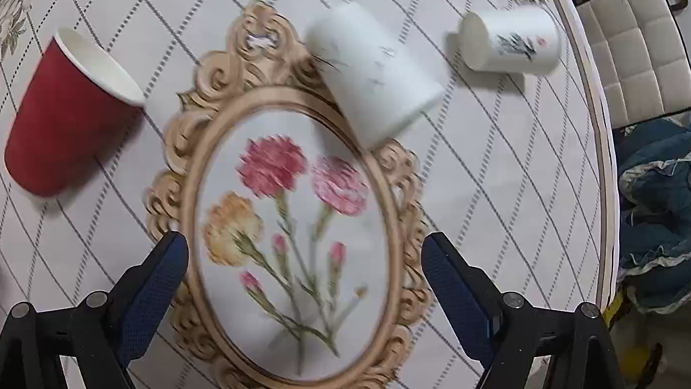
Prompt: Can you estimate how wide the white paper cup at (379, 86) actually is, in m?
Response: About 0.055 meters

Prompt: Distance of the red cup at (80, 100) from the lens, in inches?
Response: About 5.7 inches

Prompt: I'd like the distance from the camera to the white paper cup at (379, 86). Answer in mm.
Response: About 173 millimeters

